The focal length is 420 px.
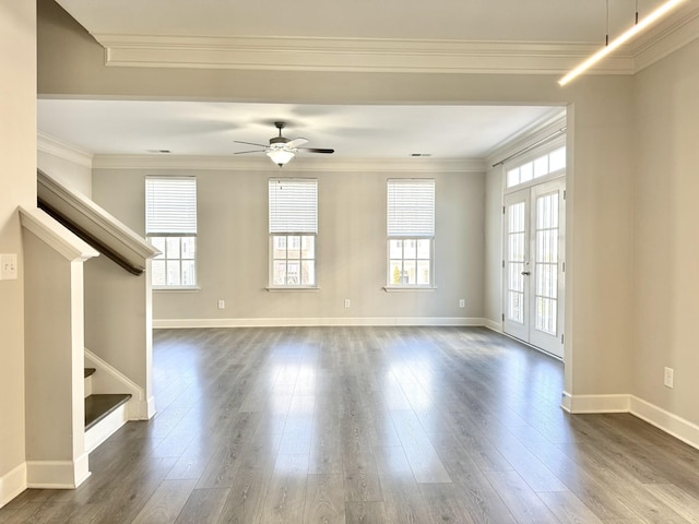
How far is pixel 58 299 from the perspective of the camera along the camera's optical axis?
229 centimetres

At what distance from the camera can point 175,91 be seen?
3223 mm

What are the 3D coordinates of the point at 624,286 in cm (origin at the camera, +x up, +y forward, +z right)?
(-20, 339, 223)

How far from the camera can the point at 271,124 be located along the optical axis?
5289 millimetres

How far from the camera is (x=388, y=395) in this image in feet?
12.3

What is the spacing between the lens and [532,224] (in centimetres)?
579

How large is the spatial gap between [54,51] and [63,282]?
6.52 ft

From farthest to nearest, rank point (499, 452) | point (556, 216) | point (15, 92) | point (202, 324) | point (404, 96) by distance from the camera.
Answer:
point (202, 324)
point (556, 216)
point (404, 96)
point (499, 452)
point (15, 92)

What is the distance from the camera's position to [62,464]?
2.29 metres

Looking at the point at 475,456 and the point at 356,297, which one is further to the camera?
the point at 356,297

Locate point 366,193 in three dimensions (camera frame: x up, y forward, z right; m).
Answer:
(1.20, 7.39, 0.30)

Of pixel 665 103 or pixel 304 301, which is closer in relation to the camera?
pixel 665 103

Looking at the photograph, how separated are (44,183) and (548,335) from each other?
5514mm

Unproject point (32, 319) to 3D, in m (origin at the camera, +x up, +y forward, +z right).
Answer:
(-0.31, 2.29, -1.73)

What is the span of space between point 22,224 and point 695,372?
166 inches

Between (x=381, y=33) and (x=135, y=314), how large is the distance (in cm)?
282

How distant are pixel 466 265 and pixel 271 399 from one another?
489 cm

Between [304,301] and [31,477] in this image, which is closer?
[31,477]

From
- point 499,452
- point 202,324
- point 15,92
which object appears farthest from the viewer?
point 202,324

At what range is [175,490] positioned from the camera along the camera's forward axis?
223 centimetres

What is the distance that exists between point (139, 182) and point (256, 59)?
4.89 metres

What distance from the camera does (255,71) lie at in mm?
3250

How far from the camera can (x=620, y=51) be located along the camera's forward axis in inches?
131
